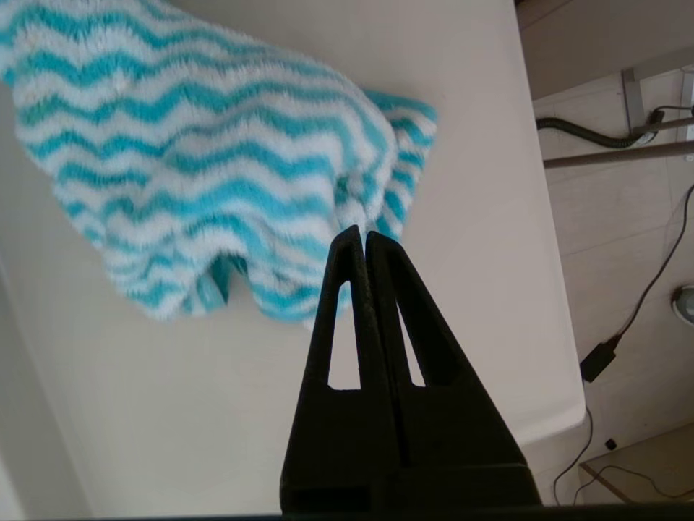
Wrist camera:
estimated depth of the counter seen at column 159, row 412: 32.0 centimetres
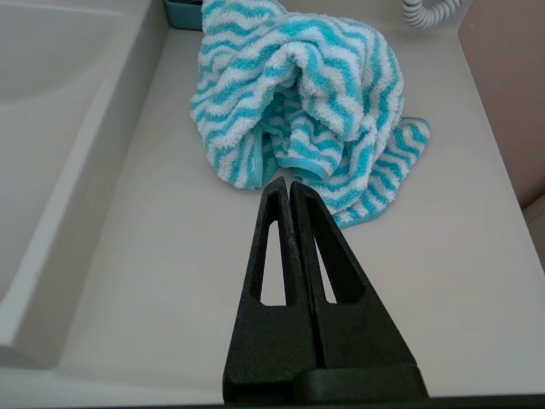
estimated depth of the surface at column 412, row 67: 43.5 centimetres
